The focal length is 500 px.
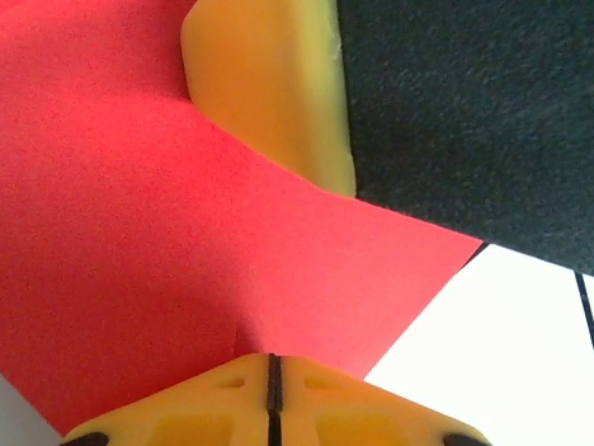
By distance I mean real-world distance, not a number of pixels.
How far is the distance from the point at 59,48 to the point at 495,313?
0.123 meters

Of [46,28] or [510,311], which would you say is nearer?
[46,28]

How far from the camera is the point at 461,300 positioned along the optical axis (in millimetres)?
132

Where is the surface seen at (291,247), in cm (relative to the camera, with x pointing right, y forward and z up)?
(-0.1, 10.1, -0.5)

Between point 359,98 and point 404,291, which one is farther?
point 404,291

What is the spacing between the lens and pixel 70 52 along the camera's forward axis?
75 mm

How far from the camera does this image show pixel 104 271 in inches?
3.20

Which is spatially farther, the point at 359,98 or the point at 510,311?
the point at 510,311

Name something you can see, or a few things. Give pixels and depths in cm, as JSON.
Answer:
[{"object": "red paper", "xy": [118, 206], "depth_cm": 8.2}]

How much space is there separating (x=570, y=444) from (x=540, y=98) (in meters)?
0.156

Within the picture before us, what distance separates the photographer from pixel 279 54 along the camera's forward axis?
0.059m

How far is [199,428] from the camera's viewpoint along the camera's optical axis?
73 millimetres

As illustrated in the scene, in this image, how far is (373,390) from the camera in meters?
0.078

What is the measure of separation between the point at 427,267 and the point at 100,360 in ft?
0.252

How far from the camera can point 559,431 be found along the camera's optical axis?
0.532ft

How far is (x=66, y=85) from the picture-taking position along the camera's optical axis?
0.075m

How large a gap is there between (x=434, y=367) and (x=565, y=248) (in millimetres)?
81

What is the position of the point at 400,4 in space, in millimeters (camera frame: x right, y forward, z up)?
(11, 50, 22)
